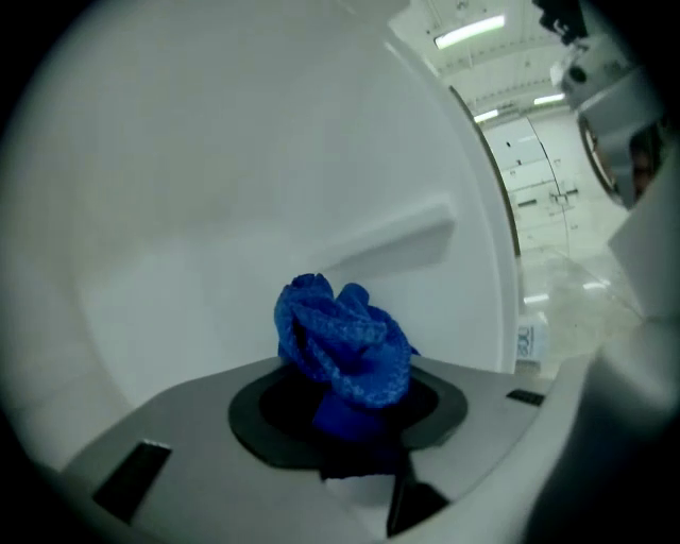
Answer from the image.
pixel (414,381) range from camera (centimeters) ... 6.2
